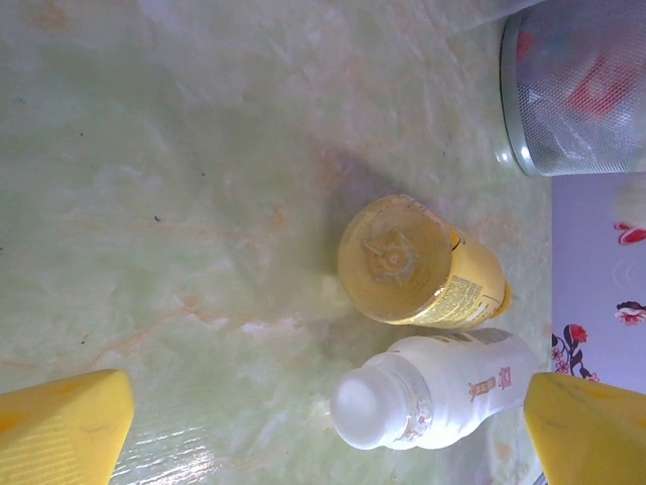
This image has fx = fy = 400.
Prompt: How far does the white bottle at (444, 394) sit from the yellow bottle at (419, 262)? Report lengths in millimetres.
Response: 82 millimetres

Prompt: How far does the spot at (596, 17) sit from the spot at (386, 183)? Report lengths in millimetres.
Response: 328 millimetres

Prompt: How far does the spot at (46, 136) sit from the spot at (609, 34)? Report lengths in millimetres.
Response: 492 millimetres

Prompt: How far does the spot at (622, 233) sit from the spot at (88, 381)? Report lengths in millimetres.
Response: 742 millimetres

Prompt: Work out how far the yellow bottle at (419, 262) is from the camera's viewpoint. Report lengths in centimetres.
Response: 19.5 centimetres

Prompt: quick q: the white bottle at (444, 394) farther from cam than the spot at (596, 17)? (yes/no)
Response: No

